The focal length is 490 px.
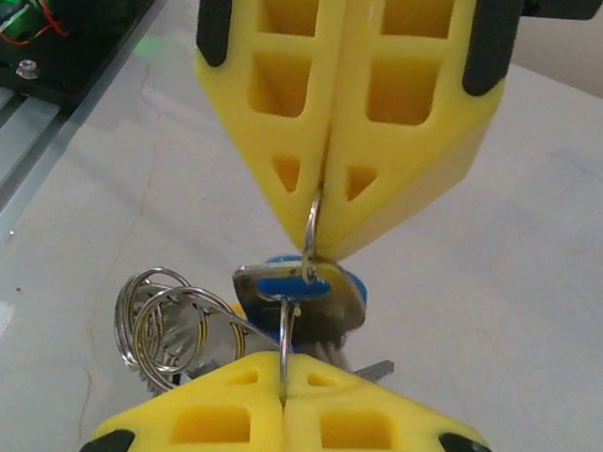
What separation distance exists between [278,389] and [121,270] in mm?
193

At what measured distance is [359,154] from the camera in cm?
7.6

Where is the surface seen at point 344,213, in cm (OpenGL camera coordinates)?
(0.7, 0.2, -7.9)

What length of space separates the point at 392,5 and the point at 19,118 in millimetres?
286

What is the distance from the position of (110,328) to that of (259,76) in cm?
18.4

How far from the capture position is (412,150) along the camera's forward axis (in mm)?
74

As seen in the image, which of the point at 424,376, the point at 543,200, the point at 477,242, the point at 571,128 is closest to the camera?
the point at 424,376

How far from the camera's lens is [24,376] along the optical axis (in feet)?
0.66

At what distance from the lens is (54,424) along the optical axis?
19.5 cm

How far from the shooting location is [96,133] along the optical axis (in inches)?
11.79

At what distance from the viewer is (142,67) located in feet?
1.17

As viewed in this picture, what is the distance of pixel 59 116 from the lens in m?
0.30

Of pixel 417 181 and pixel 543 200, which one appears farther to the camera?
pixel 543 200

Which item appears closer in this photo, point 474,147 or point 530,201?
point 474,147

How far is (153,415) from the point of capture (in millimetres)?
69

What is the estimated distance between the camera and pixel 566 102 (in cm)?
59.5

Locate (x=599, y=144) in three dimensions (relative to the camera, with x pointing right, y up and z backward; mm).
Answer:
(334, 92, -552)

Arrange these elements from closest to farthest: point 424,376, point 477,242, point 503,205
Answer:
1. point 424,376
2. point 477,242
3. point 503,205

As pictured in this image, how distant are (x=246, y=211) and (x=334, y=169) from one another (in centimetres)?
23.0

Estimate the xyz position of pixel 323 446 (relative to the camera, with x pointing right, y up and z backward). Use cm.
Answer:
(0.3, -2.9, -6.6)

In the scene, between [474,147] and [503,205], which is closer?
[474,147]

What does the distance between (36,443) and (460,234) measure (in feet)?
0.96
